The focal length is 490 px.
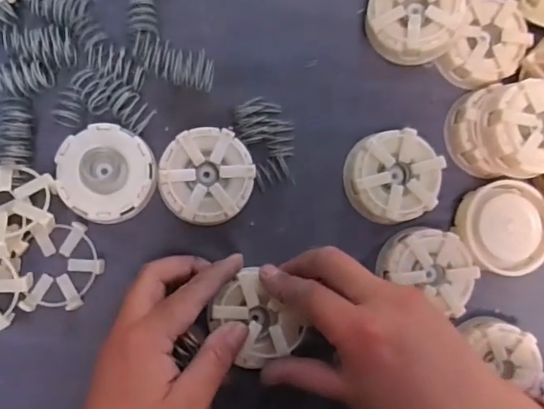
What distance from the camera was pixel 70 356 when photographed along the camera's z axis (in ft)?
1.077

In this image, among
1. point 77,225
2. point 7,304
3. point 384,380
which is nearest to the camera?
point 384,380

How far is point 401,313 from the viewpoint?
26.7 centimetres

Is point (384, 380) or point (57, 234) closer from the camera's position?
point (384, 380)

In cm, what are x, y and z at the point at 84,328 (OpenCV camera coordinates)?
(-13.0, 8.6, 33.2)

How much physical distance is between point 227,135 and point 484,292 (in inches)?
8.98

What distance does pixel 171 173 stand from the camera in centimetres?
32.1

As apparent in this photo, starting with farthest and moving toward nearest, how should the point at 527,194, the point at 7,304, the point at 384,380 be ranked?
the point at 527,194, the point at 7,304, the point at 384,380

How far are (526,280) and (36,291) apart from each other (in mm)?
361

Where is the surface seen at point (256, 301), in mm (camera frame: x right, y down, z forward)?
(-11, 64, 326)

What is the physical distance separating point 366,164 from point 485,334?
148 millimetres

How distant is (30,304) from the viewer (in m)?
0.321

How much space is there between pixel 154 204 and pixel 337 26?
188mm

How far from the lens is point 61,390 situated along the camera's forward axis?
324 mm

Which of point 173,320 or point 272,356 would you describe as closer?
point 173,320

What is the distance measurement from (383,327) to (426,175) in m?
0.137

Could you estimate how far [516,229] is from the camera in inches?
14.43

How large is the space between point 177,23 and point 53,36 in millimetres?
86

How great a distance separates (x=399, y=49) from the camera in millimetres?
353

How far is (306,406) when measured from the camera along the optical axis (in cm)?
33.7

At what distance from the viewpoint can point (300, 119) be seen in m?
0.364

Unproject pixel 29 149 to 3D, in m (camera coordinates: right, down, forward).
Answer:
(-0.165, -0.037, 0.322)

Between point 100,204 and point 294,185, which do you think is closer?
point 100,204
